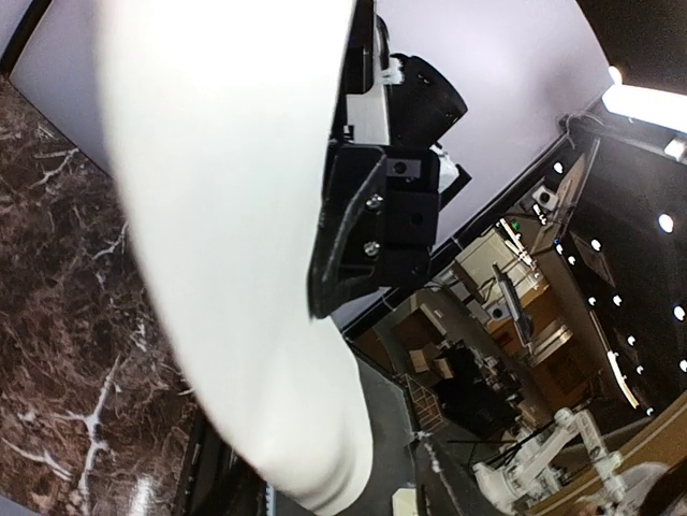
shallower of the spot at (450,42) and the spot at (441,475): the spot at (441,475)
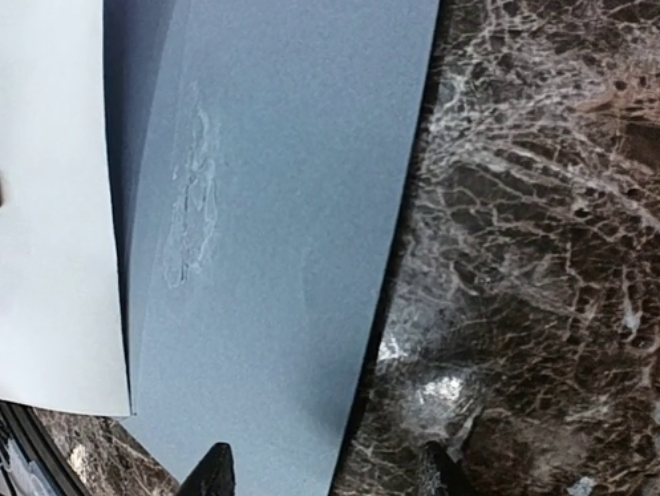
shallower of the spot at (169,460) and the spot at (347,44): the spot at (347,44)
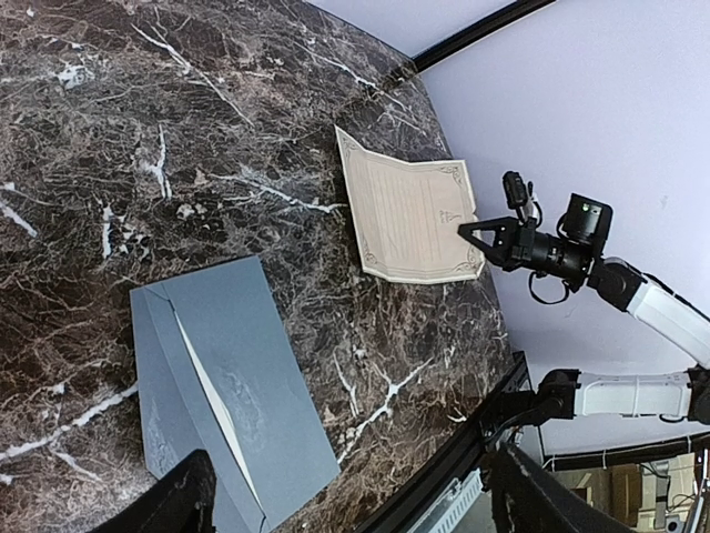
shallower of the spot at (99,448) and the spot at (416,319): the spot at (99,448)
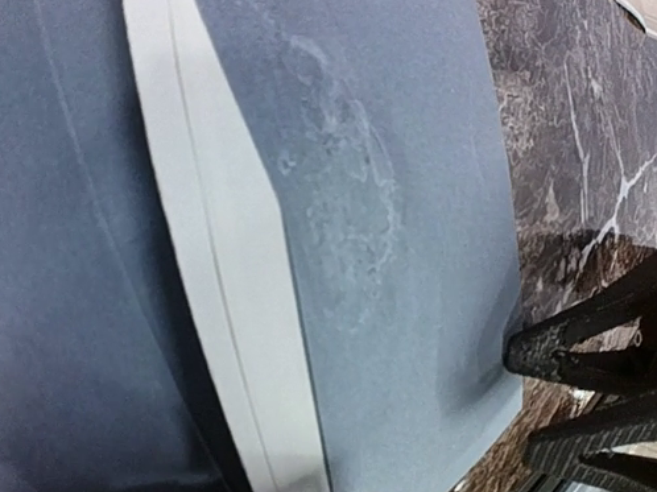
shallower of the spot at (436,454) and the spot at (203,451): the spot at (203,451)
